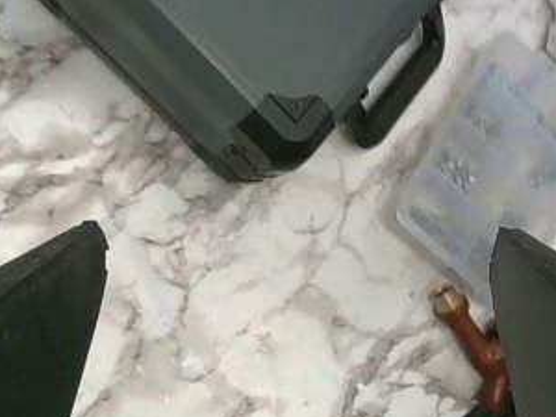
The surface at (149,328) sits 48.0 centimetres from the camera.
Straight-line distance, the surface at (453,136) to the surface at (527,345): 46.2 centimetres.
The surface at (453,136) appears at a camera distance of 57.0 centimetres.
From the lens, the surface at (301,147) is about 43.1 centimetres away.
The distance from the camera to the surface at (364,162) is 56.4 centimetres.
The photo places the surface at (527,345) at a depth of 12.5 centimetres.
